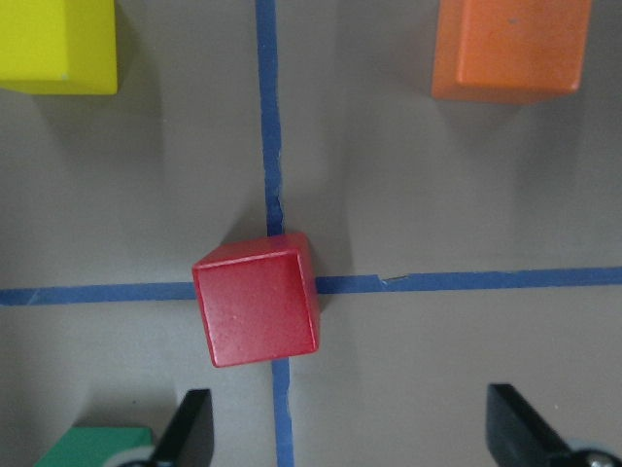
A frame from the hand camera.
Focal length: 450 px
To reach the red block @ (256, 284), which vertical direction in the picture must the yellow block @ (56, 43) travel?
Answer:
Down.
Along the horizontal axis of the image, is the green block @ (83, 447) left or right of the red block @ (256, 284)?
Answer:
Left.
Seen in this image, does the yellow block @ (56, 43) lie right or left of the gripper?
Answer:
Left.
For reaching the green block @ (83, 447), does the red block @ (256, 284) go up or down in the picture?
Answer:
Down.
